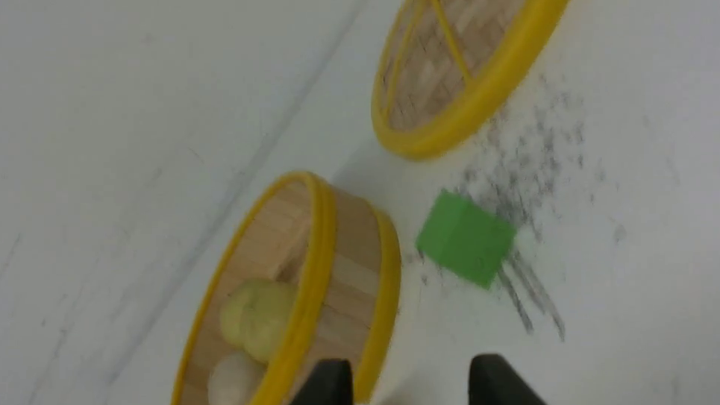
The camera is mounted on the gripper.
Say the depth of pixel (719, 267).
(A) 377 millimetres
(B) 249 millimetres
Answer: (B)
hey which is further back, the basket at (336, 272) or pixel (90, 403)
(A) the basket at (336, 272)
(B) pixel (90, 403)
Answer: (B)
Distance from pixel (10, 131) to pixel (501, 114)?
(A) 672 millimetres
(B) 2141 millimetres
(C) 1200 millimetres
Answer: (A)
the camera and pixel (604, 31) less than 700 millimetres apart?
(A) No
(B) Yes
Answer: (B)
